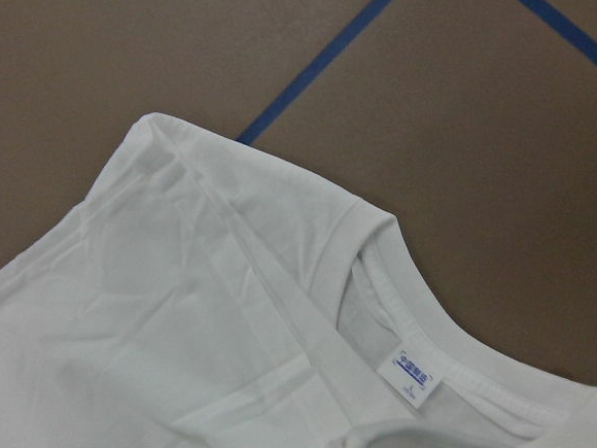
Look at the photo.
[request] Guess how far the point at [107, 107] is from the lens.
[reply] Around 347 mm.
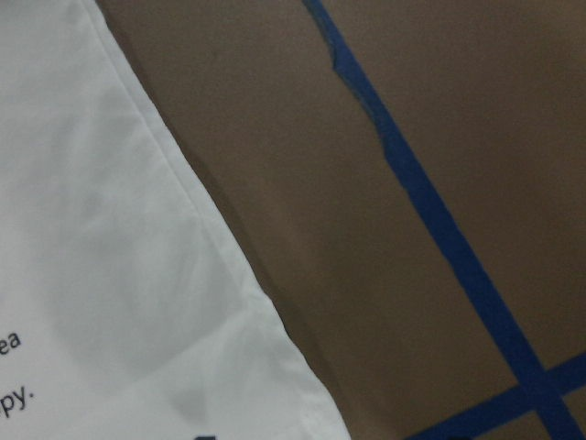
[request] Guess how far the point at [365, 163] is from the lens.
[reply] Around 165 mm.
